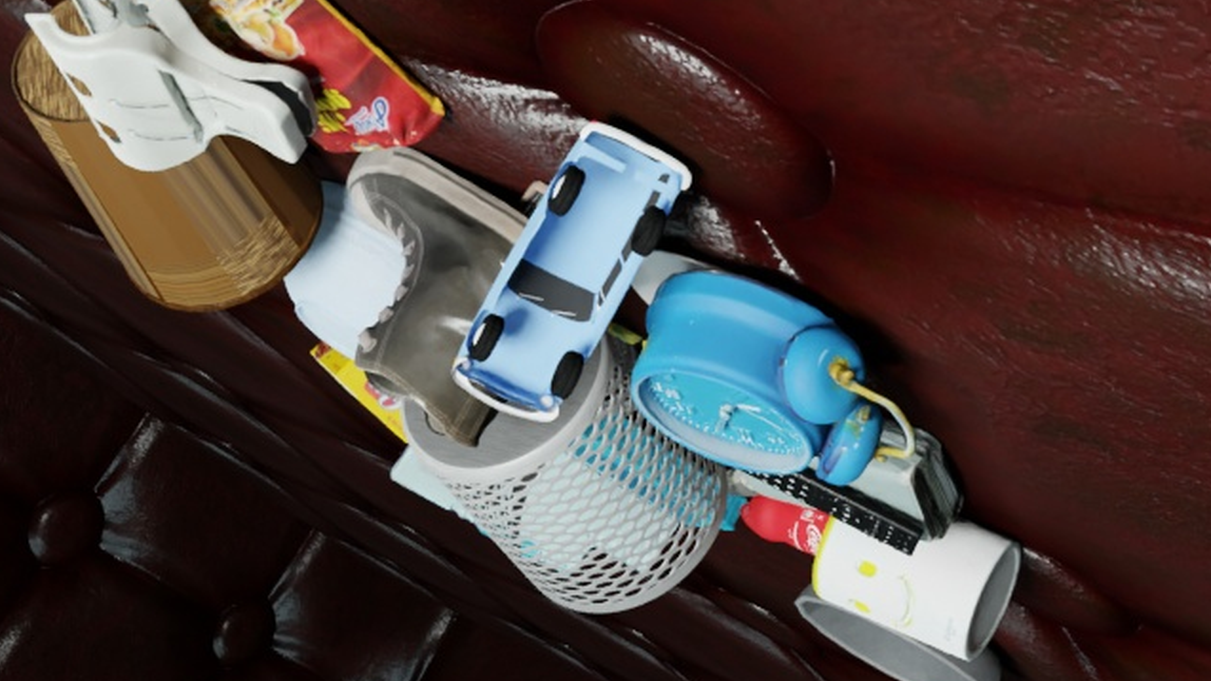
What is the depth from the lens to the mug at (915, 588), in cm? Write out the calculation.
Opposite edges: (827, 532), (1007, 608)
Physical size across the line of sight ≈ 12.2 cm
Size in pixels = √((1007 - 827)² + (608 - 532)²) = 195 px
Focal length ≈ 1740 px
Depth = focal length × physical size / size in pixels = 1740 × 12.2 / 195 = 108.9 cm
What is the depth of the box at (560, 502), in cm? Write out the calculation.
Opposite edges: (407, 408), (675, 586)
Physical size across the line of sight ≈ 24.7 cm
Size in pixels = √((675 - 407)² + (586 - 408)²) = 322 px
Depth = focal length × physical size / size in pixels = 1740 × 24.7 / 322 = 133.5 cm
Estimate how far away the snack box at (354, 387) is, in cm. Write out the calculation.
Opposite edges: (314, 346), (404, 434)
Physical size across the line of sight ≈ 10.1 cm
Size in pixels = √((404 - 314)² + (434 - 346)²) = 126 px
Depth = focal length × physical size / size in pixels = 1740 × 10.1 / 126 = 139.5 cm
